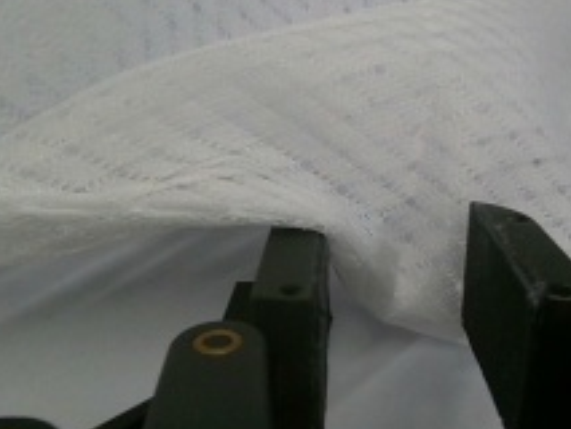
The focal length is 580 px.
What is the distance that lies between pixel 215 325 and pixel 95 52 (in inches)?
2.81

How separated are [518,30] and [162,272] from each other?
12.2 centimetres

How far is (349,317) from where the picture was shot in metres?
0.111

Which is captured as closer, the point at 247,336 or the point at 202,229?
the point at 247,336

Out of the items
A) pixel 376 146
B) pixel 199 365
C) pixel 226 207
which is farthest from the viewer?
pixel 376 146

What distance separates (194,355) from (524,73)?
0.121 metres

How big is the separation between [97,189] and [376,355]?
0.058 metres

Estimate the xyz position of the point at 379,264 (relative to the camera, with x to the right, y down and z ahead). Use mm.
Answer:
(18, 10, 110)

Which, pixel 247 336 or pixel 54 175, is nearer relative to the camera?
pixel 247 336

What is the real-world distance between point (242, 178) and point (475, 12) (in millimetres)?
95

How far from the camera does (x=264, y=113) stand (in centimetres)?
12.2

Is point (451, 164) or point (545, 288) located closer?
point (545, 288)

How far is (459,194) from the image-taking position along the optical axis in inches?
4.93

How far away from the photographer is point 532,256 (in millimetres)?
84

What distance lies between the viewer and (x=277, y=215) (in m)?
0.099

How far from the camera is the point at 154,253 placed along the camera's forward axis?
10.0cm

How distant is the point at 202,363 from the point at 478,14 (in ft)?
0.432

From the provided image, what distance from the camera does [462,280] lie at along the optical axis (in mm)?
115

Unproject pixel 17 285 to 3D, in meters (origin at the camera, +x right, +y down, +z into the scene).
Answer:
(-0.041, 0.011, 0.092)

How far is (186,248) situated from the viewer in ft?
0.333

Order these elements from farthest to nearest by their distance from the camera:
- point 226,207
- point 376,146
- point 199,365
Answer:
1. point 376,146
2. point 226,207
3. point 199,365

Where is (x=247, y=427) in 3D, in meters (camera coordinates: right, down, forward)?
(-0.004, 0.022, 0.060)

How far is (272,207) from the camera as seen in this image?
3.92 inches
